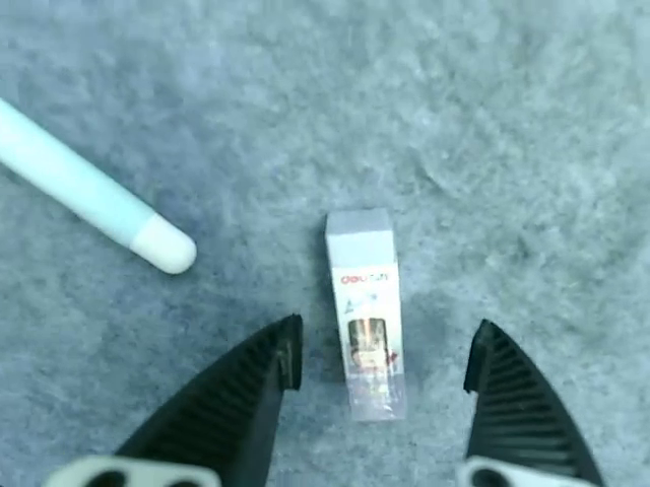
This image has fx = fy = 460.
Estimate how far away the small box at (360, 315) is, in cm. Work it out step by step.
Physical size ≈ 1.7 cm
Opposite edges: (337, 319), (400, 311)
Apparent size = √((400 − 337)² + (319 − 311)²) = 64 px
Distance from the camera = focal length × physical size / apparent size = 460 × 1.7 / 64 = 12.2 cm
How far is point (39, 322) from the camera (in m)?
0.149
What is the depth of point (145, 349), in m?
0.152
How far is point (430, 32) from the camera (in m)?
0.108
